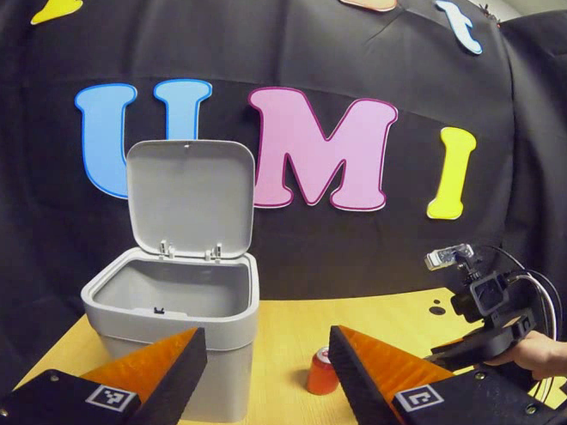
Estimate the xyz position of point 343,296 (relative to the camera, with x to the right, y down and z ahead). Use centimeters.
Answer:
(18.1, 28.4, 77.2)

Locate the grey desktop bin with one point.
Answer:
(180,324)

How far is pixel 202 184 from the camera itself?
0.385 m

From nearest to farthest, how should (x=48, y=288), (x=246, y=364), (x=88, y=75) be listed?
(x=246, y=364) < (x=88, y=75) < (x=48, y=288)

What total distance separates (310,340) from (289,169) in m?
0.466

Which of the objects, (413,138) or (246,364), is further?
(413,138)

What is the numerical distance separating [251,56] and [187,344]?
2.045ft

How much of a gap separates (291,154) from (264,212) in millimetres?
167

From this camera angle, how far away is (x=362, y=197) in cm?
66.4

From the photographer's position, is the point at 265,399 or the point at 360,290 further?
the point at 360,290

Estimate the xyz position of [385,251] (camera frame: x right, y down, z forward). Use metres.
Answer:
(0.289, 0.123, 0.733)

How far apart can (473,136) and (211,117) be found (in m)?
0.746

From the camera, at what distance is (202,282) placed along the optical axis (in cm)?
42.9

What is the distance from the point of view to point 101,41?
435 mm

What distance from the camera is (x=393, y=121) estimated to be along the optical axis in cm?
61.2

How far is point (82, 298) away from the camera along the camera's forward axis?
22.2 centimetres

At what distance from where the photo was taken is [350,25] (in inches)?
20.66

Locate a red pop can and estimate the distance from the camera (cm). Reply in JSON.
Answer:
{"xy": [320, 373], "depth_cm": 39.6}

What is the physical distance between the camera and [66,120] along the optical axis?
1.575ft
